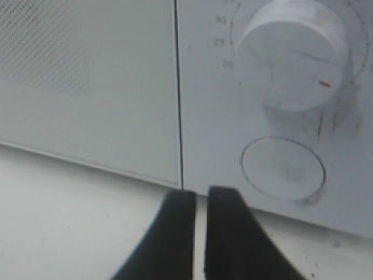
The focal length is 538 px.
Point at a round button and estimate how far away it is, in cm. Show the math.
Pixel: (284, 169)
Edges: (241, 155), (323, 182)
Size in the image = sqrt((323 - 241)**2 + (182 - 155)**2) = 86 px
Physical size ~ 3.6 cm
Distance from the camera = focal length * physical size / size in the image = 538 * 3.6 / 86 = 22.5 cm
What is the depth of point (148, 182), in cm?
28.3
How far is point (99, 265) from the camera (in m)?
0.242
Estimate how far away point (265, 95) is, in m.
0.189
